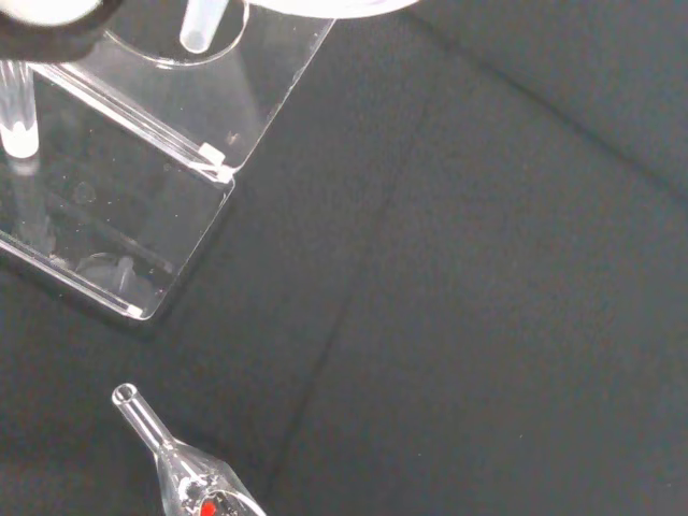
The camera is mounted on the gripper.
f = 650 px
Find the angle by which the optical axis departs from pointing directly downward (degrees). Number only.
27
